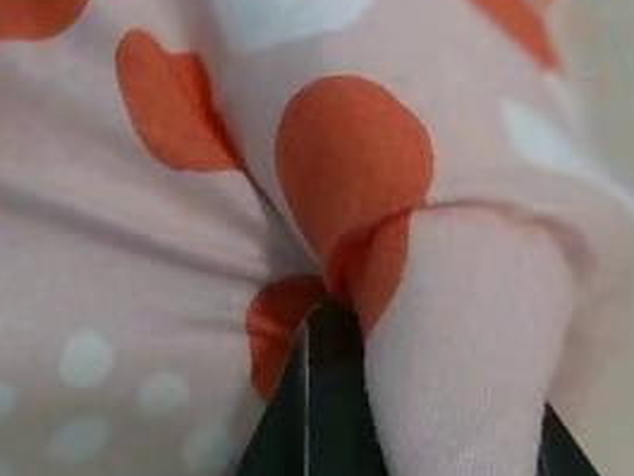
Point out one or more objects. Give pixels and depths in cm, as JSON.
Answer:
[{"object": "pillow", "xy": [20, 221], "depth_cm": 11.9}]

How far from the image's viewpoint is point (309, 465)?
0.073 metres

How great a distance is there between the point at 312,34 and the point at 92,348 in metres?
0.043

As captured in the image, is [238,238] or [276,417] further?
[238,238]

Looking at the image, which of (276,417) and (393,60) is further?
(393,60)

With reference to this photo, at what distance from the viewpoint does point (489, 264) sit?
83 mm

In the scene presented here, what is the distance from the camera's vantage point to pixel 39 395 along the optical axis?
0.108m

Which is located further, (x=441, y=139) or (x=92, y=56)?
(x=92, y=56)

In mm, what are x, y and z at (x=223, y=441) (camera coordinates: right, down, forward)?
(-9, 20, 99)

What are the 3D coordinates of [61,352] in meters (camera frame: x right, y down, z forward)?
(-0.029, 0.013, 0.111)

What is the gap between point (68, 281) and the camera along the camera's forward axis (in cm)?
11.5

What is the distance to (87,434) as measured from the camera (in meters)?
0.105

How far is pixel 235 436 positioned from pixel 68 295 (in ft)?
0.096

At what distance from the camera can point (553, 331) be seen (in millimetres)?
83

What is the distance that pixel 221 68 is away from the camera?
4.56 inches

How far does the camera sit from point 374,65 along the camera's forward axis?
103mm
